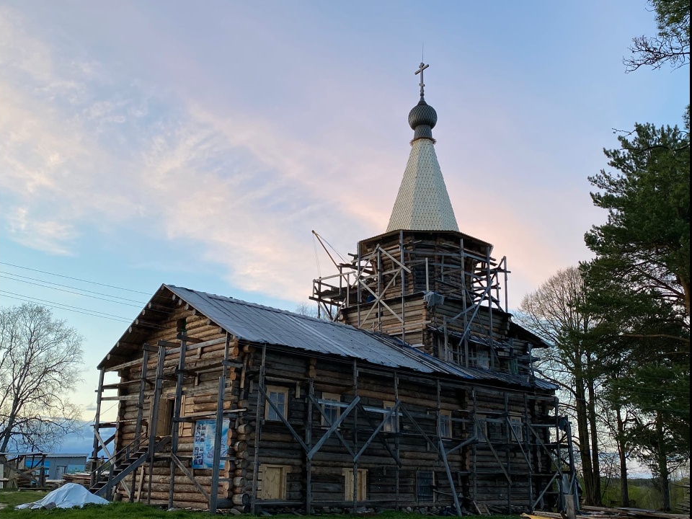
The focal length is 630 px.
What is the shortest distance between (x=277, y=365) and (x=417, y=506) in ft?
25.9

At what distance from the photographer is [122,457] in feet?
70.3

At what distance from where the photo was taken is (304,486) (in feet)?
65.7

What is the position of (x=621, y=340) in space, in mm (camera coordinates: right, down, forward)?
(12085, 3557, 27655)

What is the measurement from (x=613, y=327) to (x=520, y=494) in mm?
8302

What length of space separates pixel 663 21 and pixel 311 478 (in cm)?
1613

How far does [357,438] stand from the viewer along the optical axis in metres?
22.1

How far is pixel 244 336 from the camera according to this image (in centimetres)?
1892

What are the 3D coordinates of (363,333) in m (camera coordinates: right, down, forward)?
(0.80, 3.37, 28.72)

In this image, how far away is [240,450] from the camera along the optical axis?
18746mm

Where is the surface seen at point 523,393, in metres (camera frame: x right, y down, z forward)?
(8.02, 6.07, 28.48)

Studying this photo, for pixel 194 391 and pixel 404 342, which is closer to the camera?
pixel 194 391

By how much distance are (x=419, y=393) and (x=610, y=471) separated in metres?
20.8

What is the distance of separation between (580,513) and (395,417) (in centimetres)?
774

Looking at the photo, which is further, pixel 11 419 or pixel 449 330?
pixel 11 419

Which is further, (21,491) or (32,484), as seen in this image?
(32,484)

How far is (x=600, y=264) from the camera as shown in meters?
26.2

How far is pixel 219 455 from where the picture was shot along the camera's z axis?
60.1 ft

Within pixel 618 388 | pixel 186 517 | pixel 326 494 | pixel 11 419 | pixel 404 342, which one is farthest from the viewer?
pixel 11 419

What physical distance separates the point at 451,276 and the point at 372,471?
13.9 metres

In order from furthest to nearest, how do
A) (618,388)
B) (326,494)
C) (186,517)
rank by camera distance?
1. (618,388)
2. (326,494)
3. (186,517)

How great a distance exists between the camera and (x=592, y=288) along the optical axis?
92.5ft

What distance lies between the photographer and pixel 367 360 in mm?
21688
